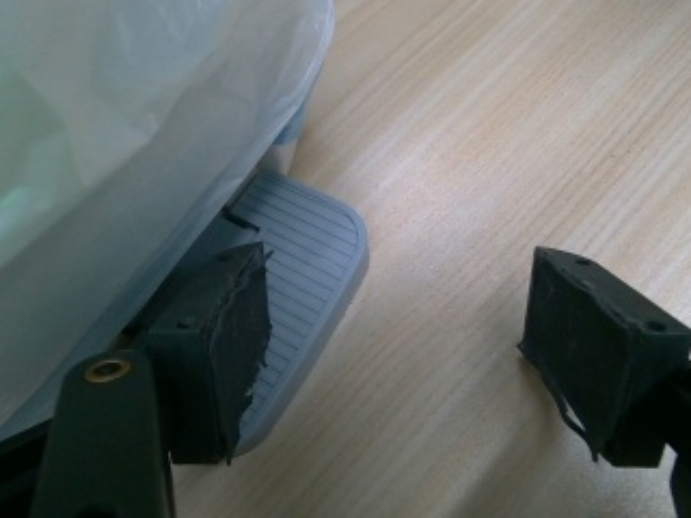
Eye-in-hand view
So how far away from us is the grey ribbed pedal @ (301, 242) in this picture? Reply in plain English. Around 119mm.
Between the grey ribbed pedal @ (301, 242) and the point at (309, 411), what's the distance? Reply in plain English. Straight line: 41mm.
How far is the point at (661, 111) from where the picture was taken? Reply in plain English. The depth is 131mm.
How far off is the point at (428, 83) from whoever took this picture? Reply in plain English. I'd say 152mm.
